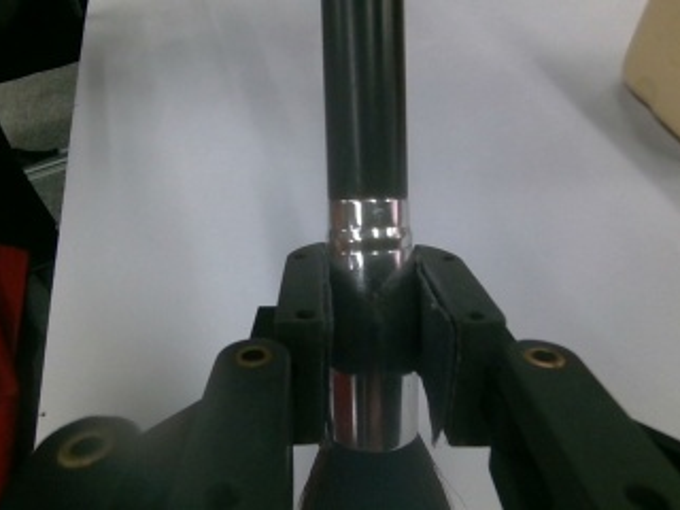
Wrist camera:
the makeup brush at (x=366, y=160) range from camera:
7.6 cm.
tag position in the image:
Not in this picture.
